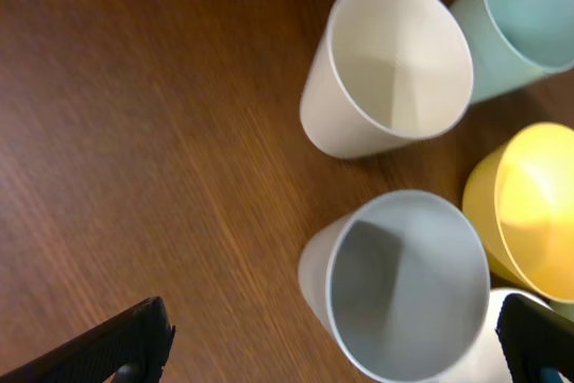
Q1. Pick the item nearer the photo's right edge: the pale grey cup at (394, 265) or the pale green cup at (524, 33)?
[A] the pale green cup
[B] the pale grey cup
A1. A

Q2. When the pale green cup at (524, 33) is dragged toward the photo's centre, which side of it trails, left or right?
[A] right
[B] left
A2. A

Q3. If you rotated this photo by 180 degrees, would the pale grey cup at (394, 265) be the lower of the two, compared with the pale green cup at (524, 33)?
[A] no
[B] yes
A3. A

